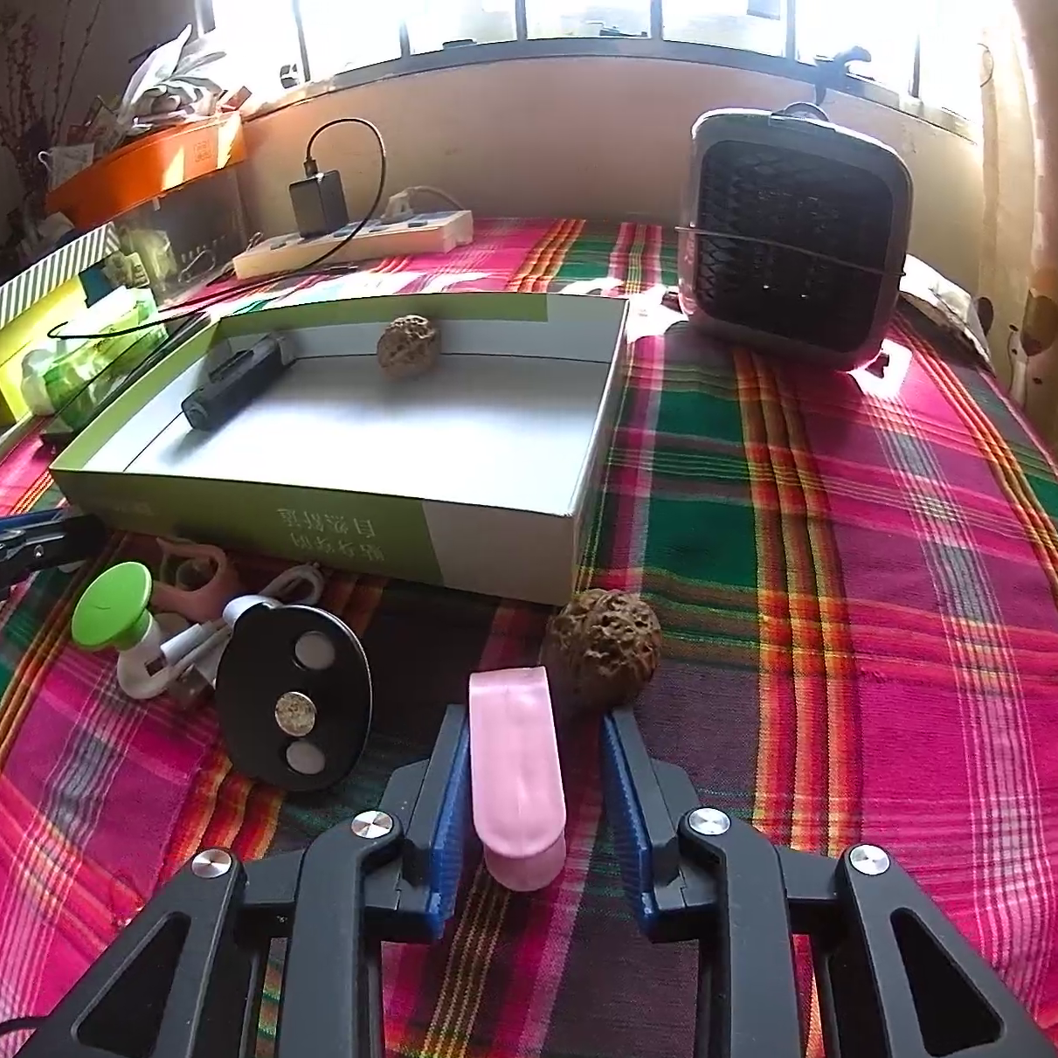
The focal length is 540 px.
Query: If this picture were rotated 90 degrees clockwise, which of the dark disc or the power strip would be further left?
1: the power strip 2: the dark disc
Result: 2: the dark disc
Query: Would the walnut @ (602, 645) need a longer hook than the power strip to pull it in to the camera?
1: yes 2: no
Result: 2: no
Query: A rangefinder aimed at the dark disc accidentally measured the power strip instead. Is the resulting reading for the dark disc too low or too high?
1: too low 2: too high
Result: 2: too high
Query: Sliding the dark disc straight sideways out of the frame, which way is the shorter trip, right or left?
1: right 2: left
Result: 2: left
Query: If you cropped rows off the top of the photo one at a time, which of the power strip or the walnut would disappear first?
1: the power strip 2: the walnut
Result: 1: the power strip
Query: If a divider were set up midway between the walnut and the power strip, which compartment would the walnut end up in, from the camera's view: right or left?
1: right 2: left
Result: 1: right
